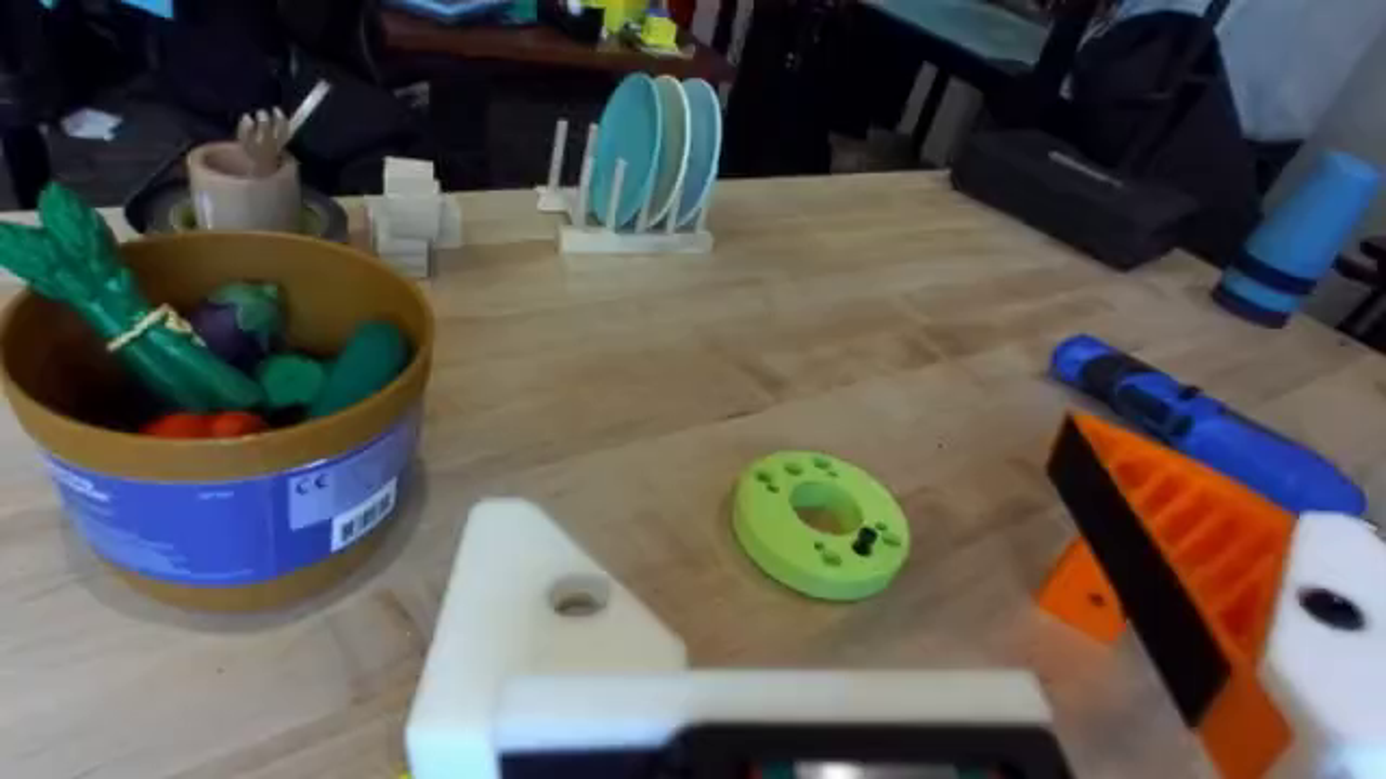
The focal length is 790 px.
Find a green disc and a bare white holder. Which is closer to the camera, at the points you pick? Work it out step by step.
Green disc: at (819, 526), depth ≈ 40.7 cm
Bare white holder: at (585, 236), depth ≈ 59.2 cm
Comparison: 40.7 < 59.2
Closer: green disc
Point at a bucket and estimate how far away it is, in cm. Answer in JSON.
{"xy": [232, 522], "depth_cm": 26.0}
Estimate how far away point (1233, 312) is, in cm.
79.6
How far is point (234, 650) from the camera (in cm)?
29.1
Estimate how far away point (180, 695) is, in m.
0.274
